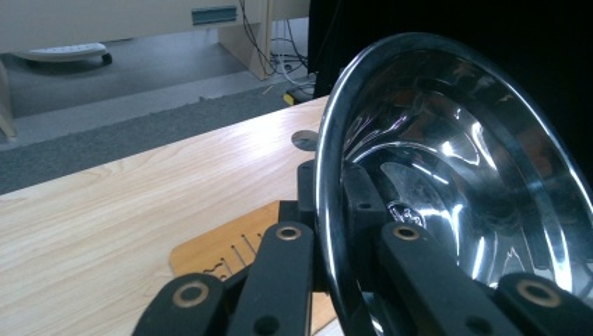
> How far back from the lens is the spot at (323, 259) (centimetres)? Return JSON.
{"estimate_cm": 7.6}
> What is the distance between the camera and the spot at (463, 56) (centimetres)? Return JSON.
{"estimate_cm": 15.1}
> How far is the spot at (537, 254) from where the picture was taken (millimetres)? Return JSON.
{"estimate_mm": 159}
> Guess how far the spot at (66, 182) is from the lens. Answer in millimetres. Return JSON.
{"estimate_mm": 342}
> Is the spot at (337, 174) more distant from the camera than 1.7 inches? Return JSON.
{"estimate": true}
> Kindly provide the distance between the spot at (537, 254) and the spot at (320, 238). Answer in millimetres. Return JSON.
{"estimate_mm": 149}
